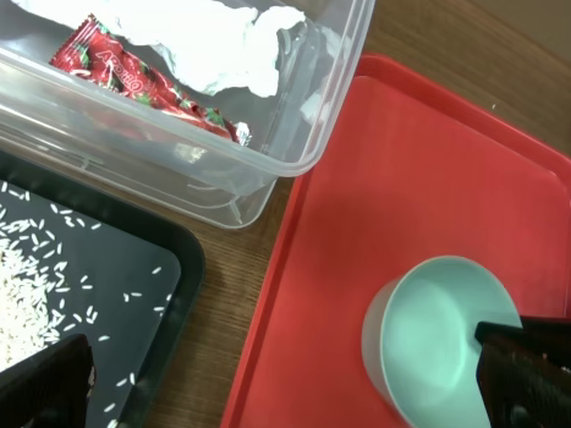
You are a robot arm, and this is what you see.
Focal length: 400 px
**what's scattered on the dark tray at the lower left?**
Small white grains that look like rice.

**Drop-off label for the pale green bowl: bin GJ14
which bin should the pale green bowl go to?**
It should go to bin GJ14.

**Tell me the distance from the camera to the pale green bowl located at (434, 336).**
About 302 millimetres

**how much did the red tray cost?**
can't tell from the photo

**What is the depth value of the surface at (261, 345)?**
About 265 millimetres

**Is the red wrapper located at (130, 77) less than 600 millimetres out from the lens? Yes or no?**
Yes

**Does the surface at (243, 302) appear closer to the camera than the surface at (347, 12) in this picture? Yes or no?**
No

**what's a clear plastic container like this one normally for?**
storing things

